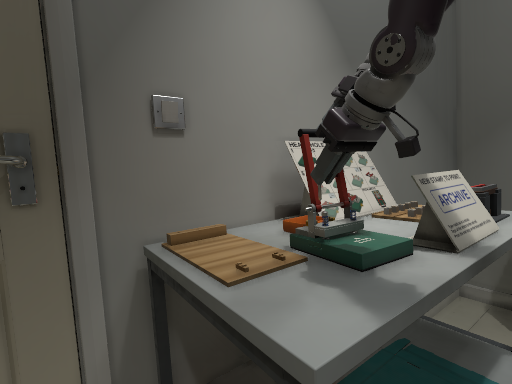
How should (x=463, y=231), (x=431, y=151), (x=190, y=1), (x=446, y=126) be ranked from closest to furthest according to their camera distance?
(x=463, y=231) → (x=190, y=1) → (x=431, y=151) → (x=446, y=126)

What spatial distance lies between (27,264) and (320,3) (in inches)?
49.79

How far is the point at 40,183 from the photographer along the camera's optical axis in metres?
0.599

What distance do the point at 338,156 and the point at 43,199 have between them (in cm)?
62.0

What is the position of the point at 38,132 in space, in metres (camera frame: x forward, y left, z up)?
(0.595, 0.467, 0.128)

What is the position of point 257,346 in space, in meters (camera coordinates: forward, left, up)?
(0.307, -0.002, -0.171)

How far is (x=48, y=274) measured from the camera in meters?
0.611

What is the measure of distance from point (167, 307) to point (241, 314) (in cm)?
51.6

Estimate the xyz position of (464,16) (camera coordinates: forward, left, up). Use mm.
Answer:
(1816, -1365, 1149)

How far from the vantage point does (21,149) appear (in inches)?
22.66

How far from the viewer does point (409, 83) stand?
36.7 centimetres

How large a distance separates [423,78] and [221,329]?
70.93 inches

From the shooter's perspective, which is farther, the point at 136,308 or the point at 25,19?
the point at 136,308

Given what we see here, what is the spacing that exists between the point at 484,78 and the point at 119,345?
236.3 cm

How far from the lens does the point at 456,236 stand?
0.521m

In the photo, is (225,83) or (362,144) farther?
(225,83)

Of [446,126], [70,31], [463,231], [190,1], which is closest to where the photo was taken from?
[463,231]

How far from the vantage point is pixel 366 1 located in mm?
1267

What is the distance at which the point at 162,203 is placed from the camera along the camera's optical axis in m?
0.751

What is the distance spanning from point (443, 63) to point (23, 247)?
2253 millimetres

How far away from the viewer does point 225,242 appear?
2.150ft

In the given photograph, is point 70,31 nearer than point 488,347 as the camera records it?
Yes

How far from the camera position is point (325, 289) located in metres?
0.389
